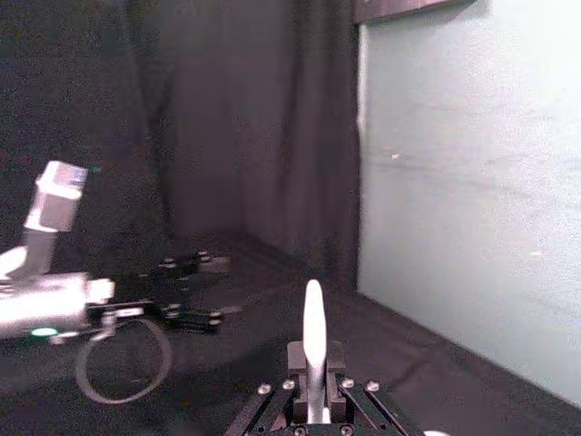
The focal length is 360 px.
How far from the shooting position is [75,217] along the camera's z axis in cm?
73.3

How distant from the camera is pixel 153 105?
0.742 m

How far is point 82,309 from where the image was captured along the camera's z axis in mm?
346

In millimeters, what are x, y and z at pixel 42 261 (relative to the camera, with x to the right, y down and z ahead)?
(-215, 37, 307)

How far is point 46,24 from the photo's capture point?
0.618 metres

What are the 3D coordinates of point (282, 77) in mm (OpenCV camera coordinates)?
(-16, -327, 828)

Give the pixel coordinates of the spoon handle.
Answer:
(313, 331)

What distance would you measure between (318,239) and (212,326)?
2.094 feet

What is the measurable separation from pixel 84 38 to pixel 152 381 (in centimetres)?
60.8

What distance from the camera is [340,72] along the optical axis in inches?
33.03

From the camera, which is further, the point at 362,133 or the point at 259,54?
the point at 362,133

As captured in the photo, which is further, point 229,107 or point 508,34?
point 229,107

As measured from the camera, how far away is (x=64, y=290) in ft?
1.124

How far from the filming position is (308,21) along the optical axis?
2.632ft

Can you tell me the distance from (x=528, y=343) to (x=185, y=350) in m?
0.646

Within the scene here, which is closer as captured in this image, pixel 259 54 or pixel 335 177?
pixel 259 54

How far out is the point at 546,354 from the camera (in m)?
0.670

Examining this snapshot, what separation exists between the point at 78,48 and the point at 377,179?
69.0 cm
